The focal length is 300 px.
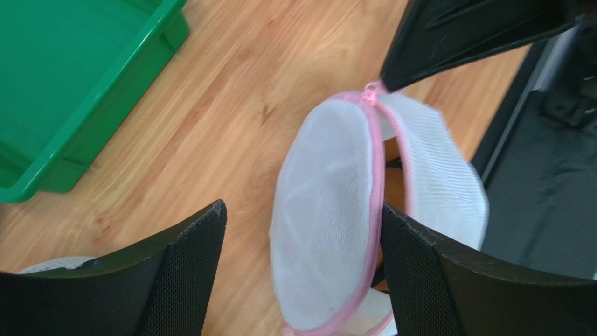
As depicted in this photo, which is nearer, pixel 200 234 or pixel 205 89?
pixel 200 234

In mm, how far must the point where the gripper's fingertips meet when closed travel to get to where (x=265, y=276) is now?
159

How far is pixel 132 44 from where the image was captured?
27.0 cm

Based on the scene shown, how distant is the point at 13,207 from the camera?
299 mm

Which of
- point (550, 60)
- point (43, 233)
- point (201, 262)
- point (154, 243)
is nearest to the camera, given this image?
point (154, 243)

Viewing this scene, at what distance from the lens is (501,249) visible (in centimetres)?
28.3

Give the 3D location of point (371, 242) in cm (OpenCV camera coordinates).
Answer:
(3.1, 3.2, 13.6)

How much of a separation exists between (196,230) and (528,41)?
0.157 meters

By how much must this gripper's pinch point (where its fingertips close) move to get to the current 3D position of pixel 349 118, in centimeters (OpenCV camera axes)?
(2.7, -4.8, 1.8)

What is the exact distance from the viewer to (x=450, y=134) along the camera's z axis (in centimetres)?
31.2

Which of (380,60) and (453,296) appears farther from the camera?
(380,60)

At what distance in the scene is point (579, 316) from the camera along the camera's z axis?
45 millimetres

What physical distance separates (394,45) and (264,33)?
9.00 inches

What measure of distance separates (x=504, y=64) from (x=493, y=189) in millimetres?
142

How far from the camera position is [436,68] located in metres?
0.152

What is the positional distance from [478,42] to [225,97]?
246mm

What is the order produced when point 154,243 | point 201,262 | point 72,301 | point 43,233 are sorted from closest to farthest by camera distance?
point 72,301 → point 154,243 → point 201,262 → point 43,233

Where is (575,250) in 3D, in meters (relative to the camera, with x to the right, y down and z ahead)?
(0.255, 0.075, 0.281)

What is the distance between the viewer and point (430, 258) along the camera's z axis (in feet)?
0.288

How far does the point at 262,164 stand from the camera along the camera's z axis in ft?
1.005

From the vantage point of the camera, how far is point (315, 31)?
1.116 ft

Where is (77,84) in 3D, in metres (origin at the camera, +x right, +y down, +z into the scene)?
(-0.246, -0.094, 0.326)

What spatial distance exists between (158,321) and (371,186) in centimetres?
10.0

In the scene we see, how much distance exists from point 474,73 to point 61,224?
1.488 feet

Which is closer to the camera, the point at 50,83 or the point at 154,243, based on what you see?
the point at 154,243

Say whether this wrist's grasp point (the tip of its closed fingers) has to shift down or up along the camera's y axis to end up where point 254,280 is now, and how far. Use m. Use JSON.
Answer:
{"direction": "down", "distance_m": 0.083}

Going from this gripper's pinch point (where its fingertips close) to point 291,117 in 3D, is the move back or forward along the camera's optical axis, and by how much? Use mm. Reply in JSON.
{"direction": "forward", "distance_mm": 168}
